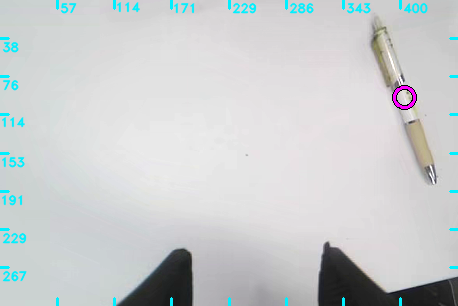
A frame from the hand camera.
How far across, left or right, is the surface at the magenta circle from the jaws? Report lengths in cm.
right 12.5
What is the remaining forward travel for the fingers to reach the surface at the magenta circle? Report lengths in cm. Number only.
22.2
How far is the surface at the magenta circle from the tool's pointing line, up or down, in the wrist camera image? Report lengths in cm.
up 1.8
